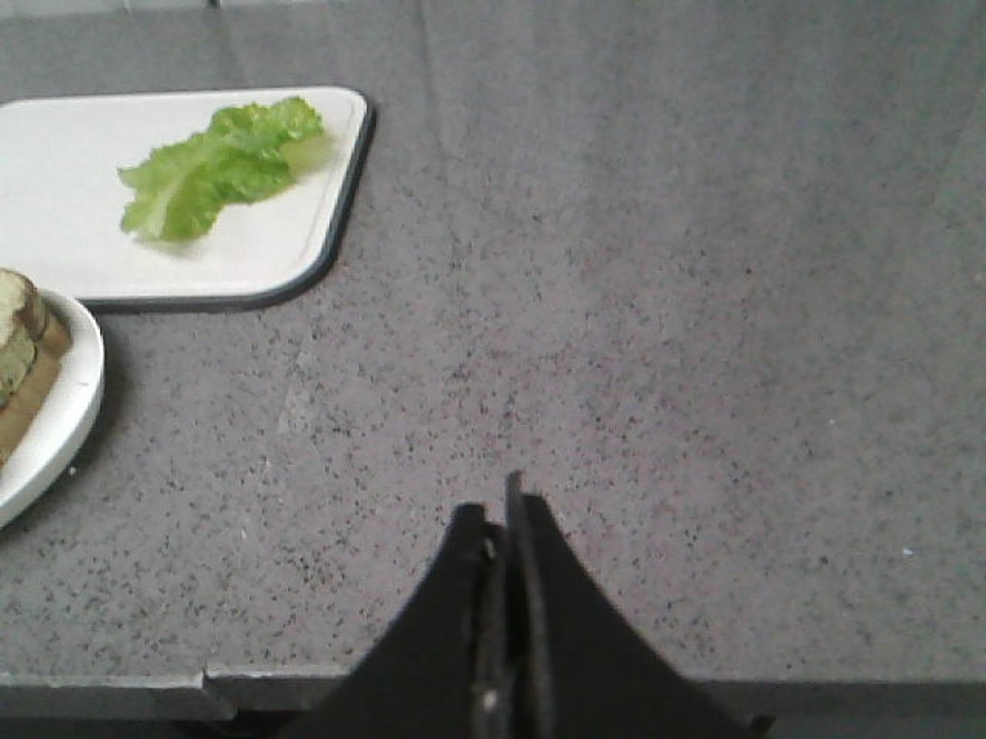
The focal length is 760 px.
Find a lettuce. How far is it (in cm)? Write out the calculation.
Pixel: (254, 147)
Edge pixels: (120, 222), (317, 114)
Span in the image = √((317 − 120)² + (222 − 114)²) = 225 px
Real span ≈ 14.0 cm
Distance = focal length × real span ÷ span in the image = 760 × 14.0 ÷ 225 = 47.3 cm
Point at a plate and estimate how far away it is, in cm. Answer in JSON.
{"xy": [59, 427], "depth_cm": 35.6}
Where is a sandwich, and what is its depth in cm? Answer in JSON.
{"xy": [36, 339], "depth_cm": 37.4}
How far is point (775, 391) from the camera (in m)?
0.351
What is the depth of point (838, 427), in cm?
33.5
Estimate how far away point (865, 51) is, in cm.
57.2
